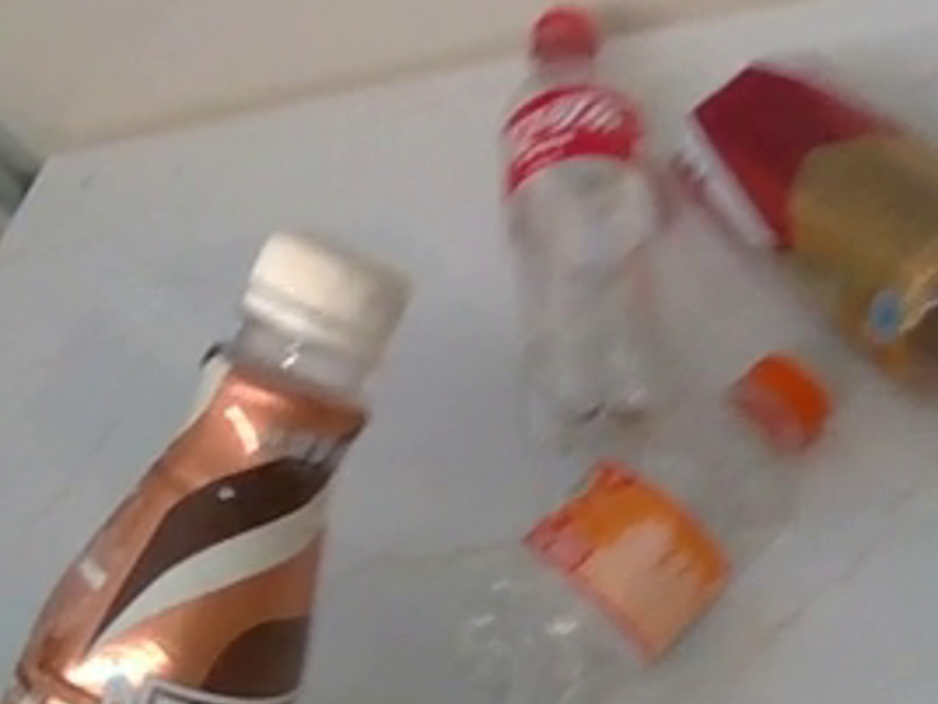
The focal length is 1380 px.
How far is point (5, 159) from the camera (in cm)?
95.1
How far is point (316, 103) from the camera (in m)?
0.784
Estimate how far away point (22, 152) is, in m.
0.954
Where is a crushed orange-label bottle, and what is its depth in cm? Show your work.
Pixel: (617, 555)
Endpoints: (576, 498), (697, 614)
Size in pixels = sqrt((697 - 576)^2 + (614 - 498)^2) = 168 px
Real size ≈ 5.4 cm
Depth = focal length * real size / size in pixels = 1380 * 5.4 / 168 = 44.4 cm
